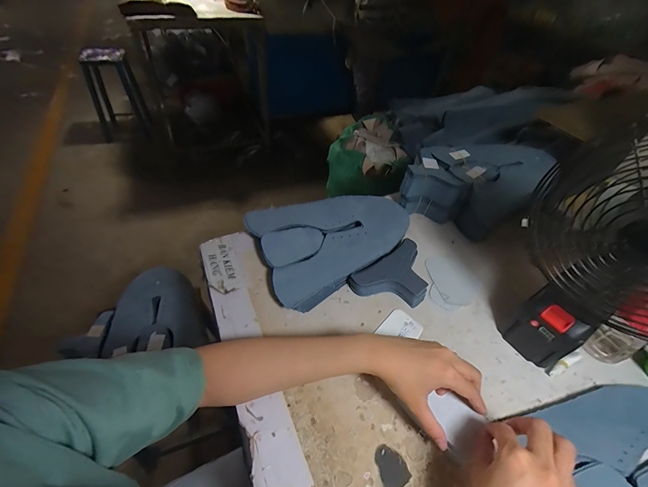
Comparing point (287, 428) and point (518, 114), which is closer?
point (287, 428)

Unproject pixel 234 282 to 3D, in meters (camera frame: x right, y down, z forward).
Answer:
(-0.147, 0.064, 0.500)

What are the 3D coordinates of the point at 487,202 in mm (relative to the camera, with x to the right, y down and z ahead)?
(297, -75, 551)

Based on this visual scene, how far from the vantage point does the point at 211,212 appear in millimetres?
1877

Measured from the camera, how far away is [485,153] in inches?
25.13

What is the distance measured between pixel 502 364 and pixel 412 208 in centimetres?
32.3

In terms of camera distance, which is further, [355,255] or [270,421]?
[355,255]

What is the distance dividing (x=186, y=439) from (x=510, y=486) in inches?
41.41

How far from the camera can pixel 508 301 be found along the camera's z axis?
0.50 metres

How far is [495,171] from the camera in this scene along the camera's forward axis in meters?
0.59

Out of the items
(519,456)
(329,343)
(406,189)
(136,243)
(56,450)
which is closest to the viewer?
(56,450)

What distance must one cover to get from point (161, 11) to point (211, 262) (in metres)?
1.97

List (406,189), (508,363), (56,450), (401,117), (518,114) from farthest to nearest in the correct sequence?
(401,117)
(518,114)
(406,189)
(508,363)
(56,450)

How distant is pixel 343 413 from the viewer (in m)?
0.38

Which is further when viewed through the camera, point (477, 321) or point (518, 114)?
point (518, 114)

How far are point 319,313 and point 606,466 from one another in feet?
1.25

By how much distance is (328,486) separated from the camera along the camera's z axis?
0.33m

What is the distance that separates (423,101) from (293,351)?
137.2cm

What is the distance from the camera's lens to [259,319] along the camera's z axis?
0.46 m

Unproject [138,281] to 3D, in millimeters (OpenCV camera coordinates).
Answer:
(-494, 103, 810)

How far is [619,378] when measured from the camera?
1.409 feet

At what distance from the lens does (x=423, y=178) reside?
22.51 inches

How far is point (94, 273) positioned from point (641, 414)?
81.12 inches
